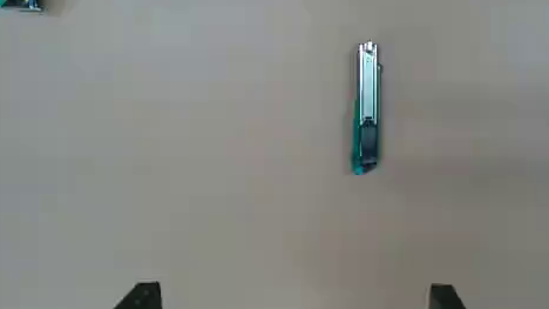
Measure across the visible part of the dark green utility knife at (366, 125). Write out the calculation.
True size ≈ 16.8 cm
Edge pixels: (365, 172), (368, 41)
Size in the image = √((368 − 365)² + (172 − 41)²) = 131 px
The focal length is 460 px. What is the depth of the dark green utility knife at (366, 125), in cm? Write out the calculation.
Distance = focal length × true size ÷ size in the image = 460 × 16.8 ÷ 131 = 59.0 cm
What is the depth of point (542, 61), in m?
0.581
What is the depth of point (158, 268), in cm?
64.7
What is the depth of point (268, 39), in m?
0.586
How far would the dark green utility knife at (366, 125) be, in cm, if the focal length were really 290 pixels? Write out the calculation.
Distance = focal length × true size ÷ size in the image = 290 × 16.8 ÷ 131 = 37.2 cm
